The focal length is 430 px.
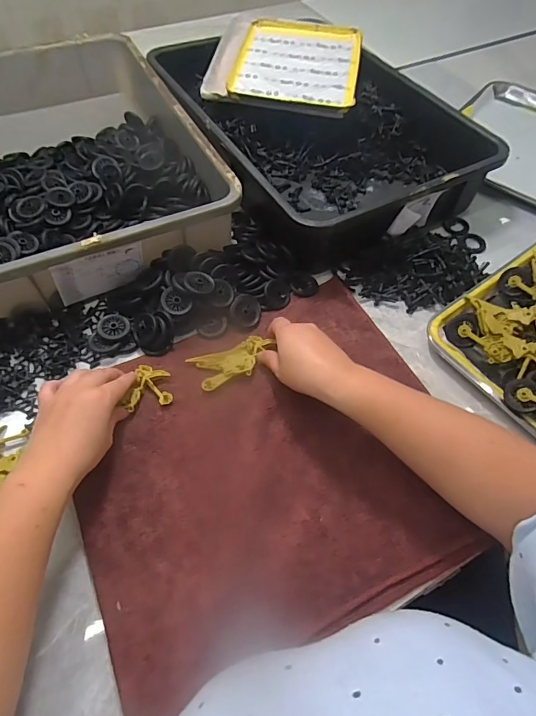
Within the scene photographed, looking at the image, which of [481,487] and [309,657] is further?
[481,487]

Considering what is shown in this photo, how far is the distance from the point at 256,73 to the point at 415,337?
52.5 cm

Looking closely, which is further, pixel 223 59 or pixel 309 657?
pixel 223 59

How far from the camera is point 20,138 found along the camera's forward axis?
750 mm

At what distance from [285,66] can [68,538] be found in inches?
30.50

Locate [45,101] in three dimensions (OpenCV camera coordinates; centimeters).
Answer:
(-41.7, -48.1, 81.0)

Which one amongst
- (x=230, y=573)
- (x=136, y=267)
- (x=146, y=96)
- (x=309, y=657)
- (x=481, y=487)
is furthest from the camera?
(x=146, y=96)

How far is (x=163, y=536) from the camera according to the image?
399 mm

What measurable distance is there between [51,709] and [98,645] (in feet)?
0.16

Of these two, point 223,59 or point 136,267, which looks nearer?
point 136,267

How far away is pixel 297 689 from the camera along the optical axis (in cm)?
26.7

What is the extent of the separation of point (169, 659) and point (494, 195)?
75.0 cm

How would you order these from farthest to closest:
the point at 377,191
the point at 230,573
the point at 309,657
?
the point at 377,191
the point at 230,573
the point at 309,657

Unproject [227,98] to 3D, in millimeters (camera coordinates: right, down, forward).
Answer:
(-63, -408, 678)

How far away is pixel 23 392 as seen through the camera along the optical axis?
1.576 ft

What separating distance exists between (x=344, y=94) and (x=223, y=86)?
0.638 ft

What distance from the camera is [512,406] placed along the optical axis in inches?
18.57

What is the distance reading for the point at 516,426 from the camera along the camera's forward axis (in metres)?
0.47

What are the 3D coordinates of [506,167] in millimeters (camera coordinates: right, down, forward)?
(423, -336, 762)

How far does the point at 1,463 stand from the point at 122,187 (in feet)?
1.29

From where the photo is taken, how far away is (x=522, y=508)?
0.35m

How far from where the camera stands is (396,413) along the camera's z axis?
37.5 centimetres

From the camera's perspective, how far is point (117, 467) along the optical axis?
1.415ft
